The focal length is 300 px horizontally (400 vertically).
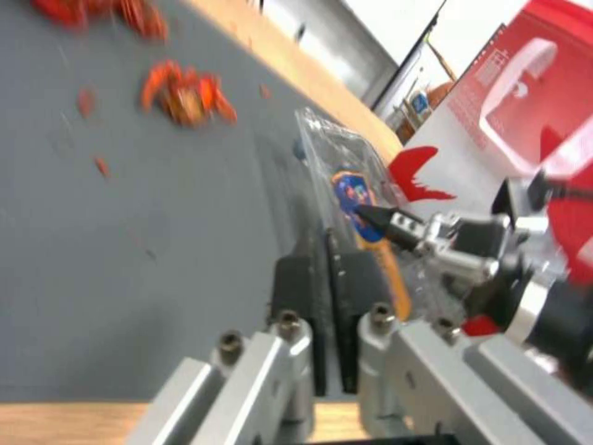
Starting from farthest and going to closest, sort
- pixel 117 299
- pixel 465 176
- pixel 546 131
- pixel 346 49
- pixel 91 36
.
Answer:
pixel 346 49, pixel 465 176, pixel 546 131, pixel 91 36, pixel 117 299

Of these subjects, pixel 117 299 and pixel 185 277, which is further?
pixel 185 277

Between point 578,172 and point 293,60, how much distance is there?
1.435 feet

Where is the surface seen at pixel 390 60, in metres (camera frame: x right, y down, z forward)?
(1.006, -1.322, 3.227)

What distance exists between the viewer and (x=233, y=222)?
22.7cm

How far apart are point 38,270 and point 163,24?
0.730 ft

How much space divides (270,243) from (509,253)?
172 millimetres

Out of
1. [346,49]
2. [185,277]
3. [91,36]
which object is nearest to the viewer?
[185,277]

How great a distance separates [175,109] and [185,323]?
0.14 m

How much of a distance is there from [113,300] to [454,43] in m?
3.18

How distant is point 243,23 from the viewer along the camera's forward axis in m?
0.49

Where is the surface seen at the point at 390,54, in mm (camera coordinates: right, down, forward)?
(944, -1279, 3008)

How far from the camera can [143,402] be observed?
13.0 centimetres

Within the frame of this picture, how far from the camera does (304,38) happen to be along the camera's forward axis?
2.88 meters

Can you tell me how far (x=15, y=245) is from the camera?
129mm

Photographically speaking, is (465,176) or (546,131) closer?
(546,131)

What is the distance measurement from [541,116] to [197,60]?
396 mm

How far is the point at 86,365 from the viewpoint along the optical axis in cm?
12.3

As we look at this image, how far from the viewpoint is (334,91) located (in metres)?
0.66

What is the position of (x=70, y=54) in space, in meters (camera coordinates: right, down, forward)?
(-0.155, -0.088, 0.205)

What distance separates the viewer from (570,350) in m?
0.20

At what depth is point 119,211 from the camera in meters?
0.17

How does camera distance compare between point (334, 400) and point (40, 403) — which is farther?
point (334, 400)
